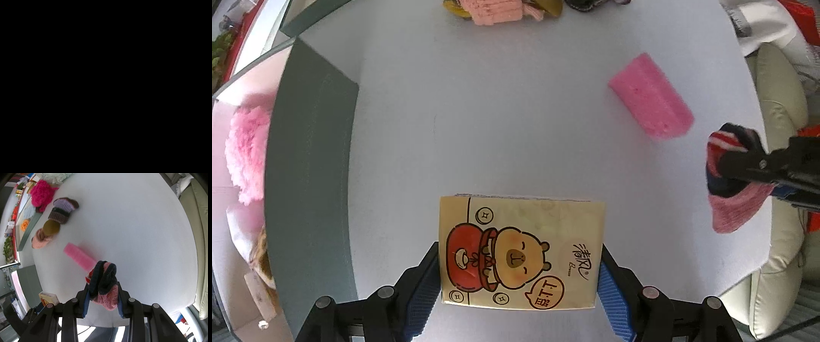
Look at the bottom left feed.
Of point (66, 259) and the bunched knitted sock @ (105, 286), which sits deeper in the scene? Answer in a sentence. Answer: Point (66, 259) is further.
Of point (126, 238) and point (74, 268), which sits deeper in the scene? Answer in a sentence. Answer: Point (74, 268) is further.
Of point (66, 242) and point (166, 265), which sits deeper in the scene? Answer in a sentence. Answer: Point (66, 242) is further.
